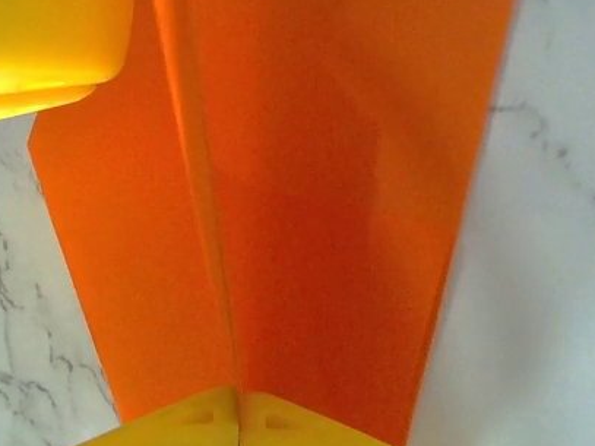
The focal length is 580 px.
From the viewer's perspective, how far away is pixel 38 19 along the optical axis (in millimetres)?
64

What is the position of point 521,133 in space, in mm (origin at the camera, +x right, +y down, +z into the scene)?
(37, -15, 100)

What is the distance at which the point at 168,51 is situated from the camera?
0.411 ft

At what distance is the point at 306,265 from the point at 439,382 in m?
0.029

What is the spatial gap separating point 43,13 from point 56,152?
0.223 ft

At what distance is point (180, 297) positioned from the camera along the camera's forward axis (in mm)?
110

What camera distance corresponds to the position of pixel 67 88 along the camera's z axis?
8.3 centimetres

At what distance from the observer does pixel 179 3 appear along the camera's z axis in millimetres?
126

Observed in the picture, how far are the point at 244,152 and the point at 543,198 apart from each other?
53 millimetres

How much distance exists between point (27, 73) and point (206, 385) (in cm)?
6.4

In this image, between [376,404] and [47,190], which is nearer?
[376,404]

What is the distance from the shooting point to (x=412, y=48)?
0.355ft

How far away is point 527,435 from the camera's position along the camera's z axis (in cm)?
8.9

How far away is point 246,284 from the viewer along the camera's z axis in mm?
108

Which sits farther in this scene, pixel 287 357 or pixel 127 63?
pixel 127 63

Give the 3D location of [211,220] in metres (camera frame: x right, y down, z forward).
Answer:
(-0.017, -0.001, 0.113)

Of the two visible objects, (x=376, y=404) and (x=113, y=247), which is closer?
(x=376, y=404)

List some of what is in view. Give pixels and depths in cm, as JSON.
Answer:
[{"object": "sheet", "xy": [341, 136], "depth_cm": 10.8}]
